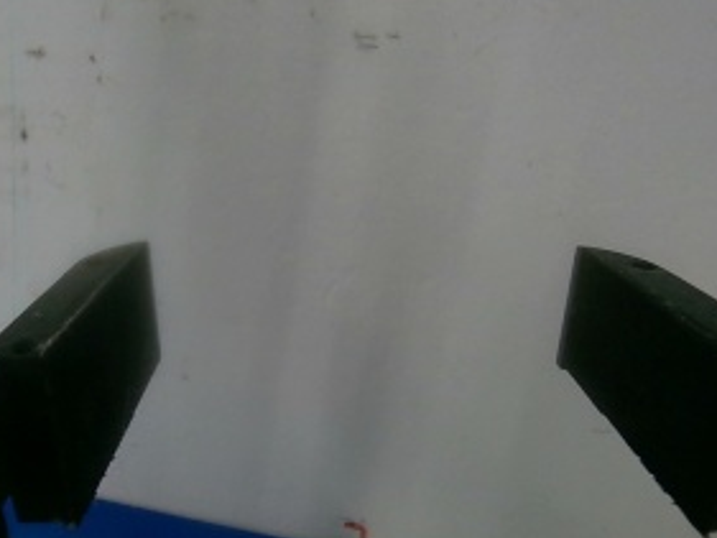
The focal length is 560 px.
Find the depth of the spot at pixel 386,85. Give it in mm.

196 mm or so.

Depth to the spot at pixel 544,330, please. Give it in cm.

It's about 21.0 cm away.

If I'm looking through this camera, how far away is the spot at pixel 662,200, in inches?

That's 7.8 in.

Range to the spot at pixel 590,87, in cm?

Somewhere near 19.3 cm.

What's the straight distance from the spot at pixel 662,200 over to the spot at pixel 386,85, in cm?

About 10.2 cm.

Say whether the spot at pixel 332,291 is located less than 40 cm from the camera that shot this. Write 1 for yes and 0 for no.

1

